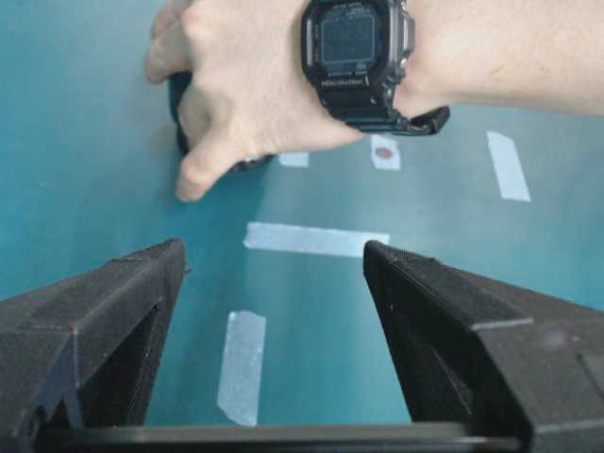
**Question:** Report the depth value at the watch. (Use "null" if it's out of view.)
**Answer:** 8.4 in

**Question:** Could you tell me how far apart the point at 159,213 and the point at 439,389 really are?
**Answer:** 9.5 in

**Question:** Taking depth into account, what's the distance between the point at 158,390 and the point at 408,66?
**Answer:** 6.7 in

